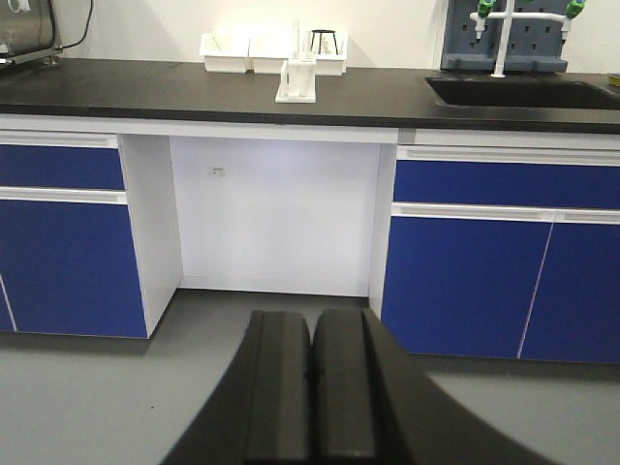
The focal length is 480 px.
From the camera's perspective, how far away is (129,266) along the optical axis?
1.305 meters

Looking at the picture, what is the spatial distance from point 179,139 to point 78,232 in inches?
16.87

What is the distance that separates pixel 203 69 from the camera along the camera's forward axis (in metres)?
1.614

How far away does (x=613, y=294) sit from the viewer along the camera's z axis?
124.7cm

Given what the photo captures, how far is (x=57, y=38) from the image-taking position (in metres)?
1.652

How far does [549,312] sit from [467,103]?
2.276 feet

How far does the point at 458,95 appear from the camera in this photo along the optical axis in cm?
155.0

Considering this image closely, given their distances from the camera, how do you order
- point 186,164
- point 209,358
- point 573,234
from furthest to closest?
point 186,164, point 209,358, point 573,234

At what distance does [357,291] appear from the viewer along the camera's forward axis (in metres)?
1.704

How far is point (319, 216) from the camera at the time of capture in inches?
62.76

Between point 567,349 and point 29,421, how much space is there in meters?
1.428

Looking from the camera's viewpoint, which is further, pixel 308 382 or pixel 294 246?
pixel 294 246

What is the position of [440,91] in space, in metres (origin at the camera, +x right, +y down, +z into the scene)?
(0.423, -0.403, 1.549)

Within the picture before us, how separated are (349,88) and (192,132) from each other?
488mm

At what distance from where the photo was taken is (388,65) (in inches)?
68.54

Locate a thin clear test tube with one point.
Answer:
(296, 41)

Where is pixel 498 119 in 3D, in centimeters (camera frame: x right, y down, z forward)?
(41.7, -21.3, 106.0)
